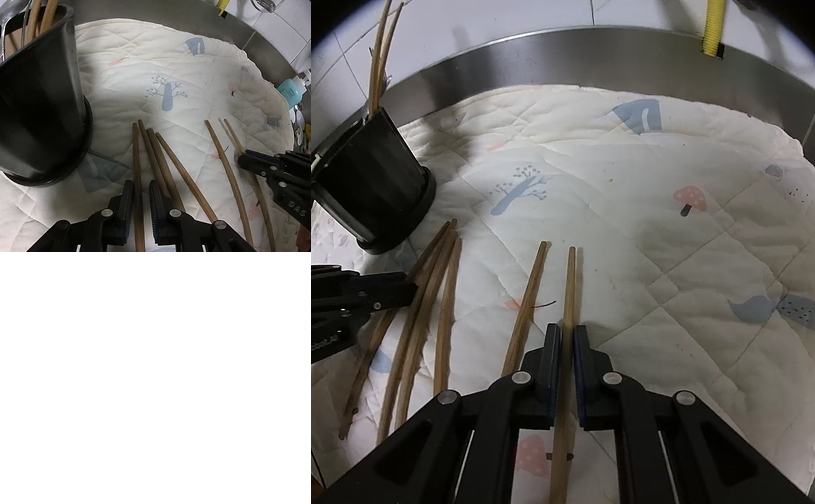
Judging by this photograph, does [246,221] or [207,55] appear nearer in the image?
[246,221]

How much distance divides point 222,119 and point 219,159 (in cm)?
6.3

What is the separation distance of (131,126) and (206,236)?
0.392 feet

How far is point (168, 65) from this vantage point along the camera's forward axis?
0.22 meters

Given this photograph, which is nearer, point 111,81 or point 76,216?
point 76,216

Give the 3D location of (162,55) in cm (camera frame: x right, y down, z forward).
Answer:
(1.2, -11.4, 22.1)

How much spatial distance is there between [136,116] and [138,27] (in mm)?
144

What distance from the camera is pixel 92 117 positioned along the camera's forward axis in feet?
0.47

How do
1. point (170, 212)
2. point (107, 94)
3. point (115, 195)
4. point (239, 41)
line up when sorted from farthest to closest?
point (239, 41)
point (107, 94)
point (115, 195)
point (170, 212)

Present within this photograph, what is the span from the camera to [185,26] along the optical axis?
0.24 m

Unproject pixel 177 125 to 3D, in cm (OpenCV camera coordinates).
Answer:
(2.5, -0.1, 16.6)

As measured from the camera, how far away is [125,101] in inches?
6.43

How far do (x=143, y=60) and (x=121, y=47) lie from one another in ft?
0.12

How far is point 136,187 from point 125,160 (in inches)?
1.03

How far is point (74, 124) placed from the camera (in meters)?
0.09

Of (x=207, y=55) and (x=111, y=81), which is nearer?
(x=111, y=81)

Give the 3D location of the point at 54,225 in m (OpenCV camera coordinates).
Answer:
(-0.052, 0.050, 0.051)

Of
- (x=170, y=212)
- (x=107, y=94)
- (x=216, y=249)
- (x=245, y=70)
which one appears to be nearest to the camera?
(x=216, y=249)

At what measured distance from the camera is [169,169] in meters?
0.14

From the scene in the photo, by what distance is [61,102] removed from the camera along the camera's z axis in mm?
66

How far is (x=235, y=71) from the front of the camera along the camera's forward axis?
0.904 feet

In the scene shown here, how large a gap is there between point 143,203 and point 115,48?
0.665 ft

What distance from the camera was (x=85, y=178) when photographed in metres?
0.11
